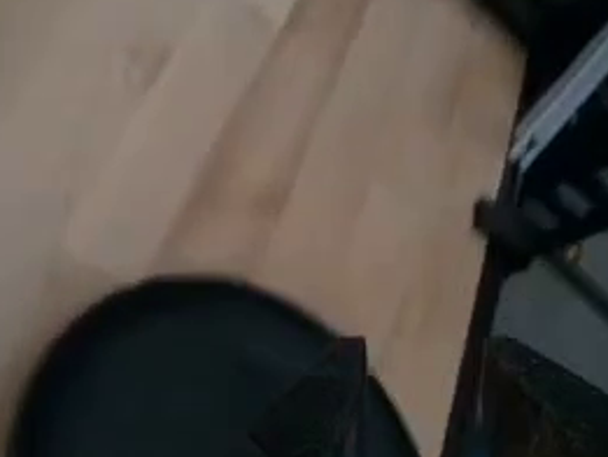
Input: Give me the depth of pixel <108, 120>.
Output: 36.9 cm
Input: Check which of pixel <399, 129> and pixel <180, 385> is farther from the camera.
Output: pixel <399, 129>
Input: Can you tell me whether pixel <285, 451> or pixel <488, 287> is closer to the camera?
Output: pixel <285, 451>
Input: Check which of pixel <47, 334> and pixel <446, 416> is farther from the camera.
Output: pixel <446, 416>
Input: How far apart are pixel <446, 416> and pixel <285, 451> in real space, point to point?
Output: 39.6 cm
